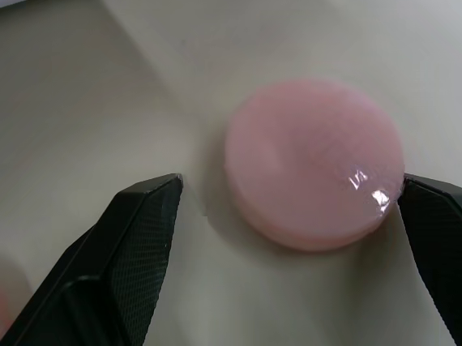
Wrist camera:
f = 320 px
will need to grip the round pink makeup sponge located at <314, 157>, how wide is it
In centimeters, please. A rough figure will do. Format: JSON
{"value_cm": 5}
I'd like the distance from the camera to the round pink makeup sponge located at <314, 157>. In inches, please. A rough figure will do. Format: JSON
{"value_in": 3}
